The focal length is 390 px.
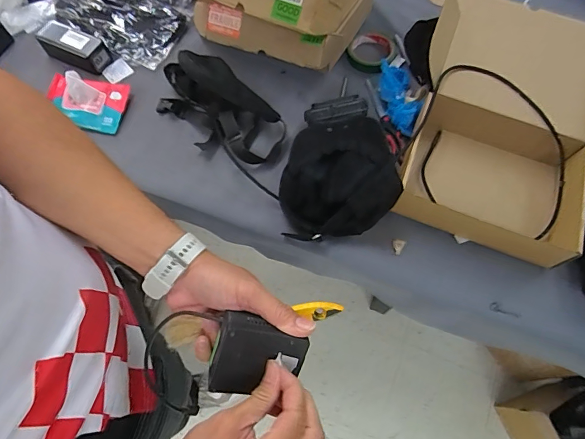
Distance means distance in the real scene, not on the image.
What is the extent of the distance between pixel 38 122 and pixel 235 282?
8.34 inches

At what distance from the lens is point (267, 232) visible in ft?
2.092

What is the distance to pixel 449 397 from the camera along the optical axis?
1197 mm

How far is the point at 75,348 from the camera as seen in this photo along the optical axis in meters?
0.314

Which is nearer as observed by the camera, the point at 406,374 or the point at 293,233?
the point at 293,233

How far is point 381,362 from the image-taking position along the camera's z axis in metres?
1.250

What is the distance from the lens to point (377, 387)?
1.224 meters

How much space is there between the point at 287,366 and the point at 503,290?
1.335 feet

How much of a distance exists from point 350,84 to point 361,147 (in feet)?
0.662

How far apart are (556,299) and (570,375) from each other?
58.4 cm

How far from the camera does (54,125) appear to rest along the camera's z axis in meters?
0.339

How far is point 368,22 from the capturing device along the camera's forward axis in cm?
82.3

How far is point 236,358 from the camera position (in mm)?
346

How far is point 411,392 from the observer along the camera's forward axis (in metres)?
1.211

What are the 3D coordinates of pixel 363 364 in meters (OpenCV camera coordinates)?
(0.225, 0.462, 1.253)

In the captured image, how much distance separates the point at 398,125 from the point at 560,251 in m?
0.317

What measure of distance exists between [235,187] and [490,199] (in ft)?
1.510

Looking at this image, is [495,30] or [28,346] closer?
[28,346]

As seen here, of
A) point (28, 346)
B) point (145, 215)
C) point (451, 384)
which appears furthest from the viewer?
point (451, 384)

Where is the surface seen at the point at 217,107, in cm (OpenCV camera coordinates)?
(-13.5, -20.1, 70.8)

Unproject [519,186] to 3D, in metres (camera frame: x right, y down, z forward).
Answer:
(0.407, -0.058, 0.704)

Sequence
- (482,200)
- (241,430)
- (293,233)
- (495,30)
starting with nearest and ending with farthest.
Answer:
(241,430) → (293,233) → (482,200) → (495,30)

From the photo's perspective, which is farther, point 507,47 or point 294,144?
point 507,47
